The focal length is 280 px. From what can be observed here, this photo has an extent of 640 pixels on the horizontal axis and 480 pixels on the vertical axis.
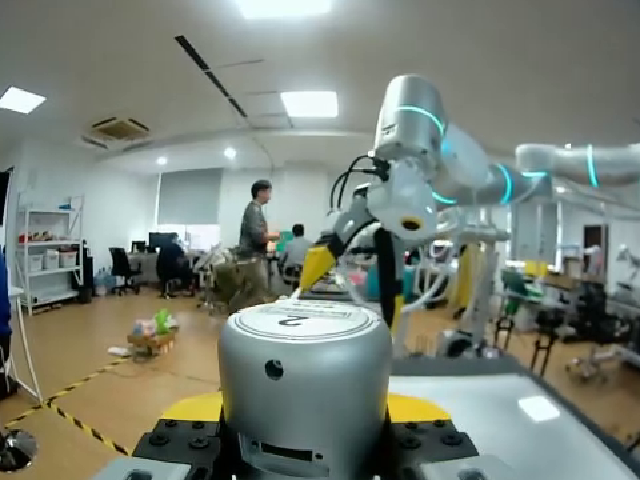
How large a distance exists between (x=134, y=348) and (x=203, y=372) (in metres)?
0.85

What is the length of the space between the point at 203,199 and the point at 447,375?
5.26 metres

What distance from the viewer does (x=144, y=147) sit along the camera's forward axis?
3.82 metres

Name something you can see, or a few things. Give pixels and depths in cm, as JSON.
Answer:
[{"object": "probe", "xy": [304, 384], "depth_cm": 6.0}]

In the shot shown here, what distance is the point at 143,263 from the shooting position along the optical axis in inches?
179.08

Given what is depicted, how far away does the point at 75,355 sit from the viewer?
1.62m

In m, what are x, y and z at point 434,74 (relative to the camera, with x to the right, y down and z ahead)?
(1.050, -1.572, 2.145)

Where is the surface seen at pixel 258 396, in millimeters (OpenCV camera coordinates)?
(-15, 39, 62)

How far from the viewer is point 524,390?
15.58 inches

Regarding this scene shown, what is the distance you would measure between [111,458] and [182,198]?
4.95 m

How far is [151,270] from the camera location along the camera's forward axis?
459.6 cm

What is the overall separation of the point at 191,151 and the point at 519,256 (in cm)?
576.1

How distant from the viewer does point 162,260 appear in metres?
4.25

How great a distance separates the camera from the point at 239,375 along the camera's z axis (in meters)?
0.07

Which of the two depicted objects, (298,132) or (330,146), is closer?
(298,132)

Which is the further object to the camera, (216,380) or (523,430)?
(216,380)

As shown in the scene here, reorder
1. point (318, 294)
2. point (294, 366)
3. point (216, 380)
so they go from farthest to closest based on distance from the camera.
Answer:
point (216, 380), point (318, 294), point (294, 366)

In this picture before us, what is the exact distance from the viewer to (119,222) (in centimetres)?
430.2
